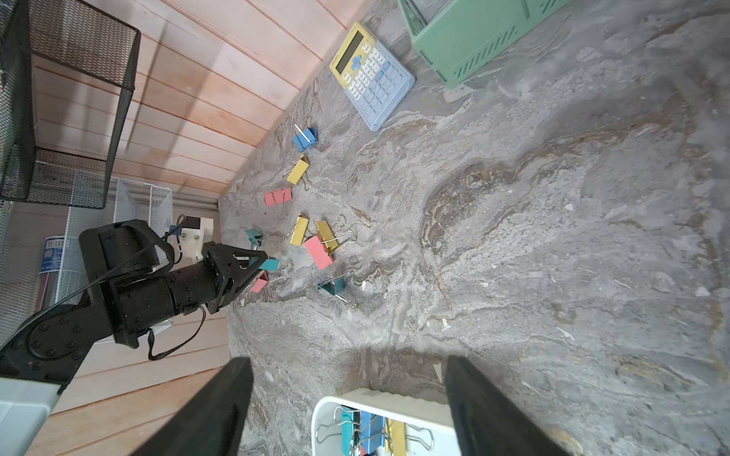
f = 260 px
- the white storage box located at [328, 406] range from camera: 31.5 cm
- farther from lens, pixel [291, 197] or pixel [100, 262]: Pixel [291, 197]
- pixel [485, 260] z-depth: 25.9 cm
